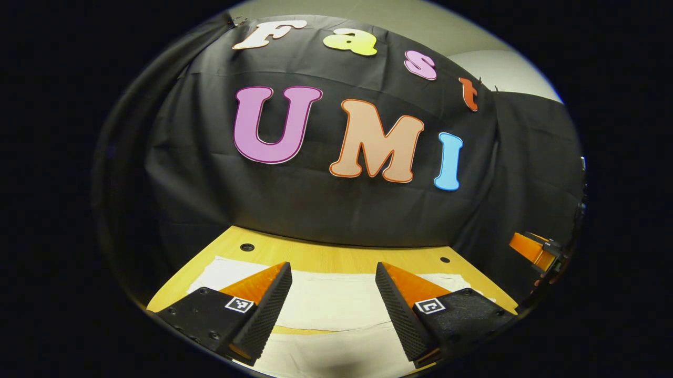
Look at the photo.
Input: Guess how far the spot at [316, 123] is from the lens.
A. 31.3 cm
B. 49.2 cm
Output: B
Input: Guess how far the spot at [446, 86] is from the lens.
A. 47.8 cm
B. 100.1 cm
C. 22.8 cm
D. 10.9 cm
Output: A
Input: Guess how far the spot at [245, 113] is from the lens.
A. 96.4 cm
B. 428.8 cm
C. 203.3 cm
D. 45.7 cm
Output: D
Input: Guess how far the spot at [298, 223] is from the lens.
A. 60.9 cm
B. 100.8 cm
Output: A
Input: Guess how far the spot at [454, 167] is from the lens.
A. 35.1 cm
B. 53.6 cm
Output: B
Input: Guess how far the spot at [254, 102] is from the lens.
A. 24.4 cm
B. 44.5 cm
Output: B
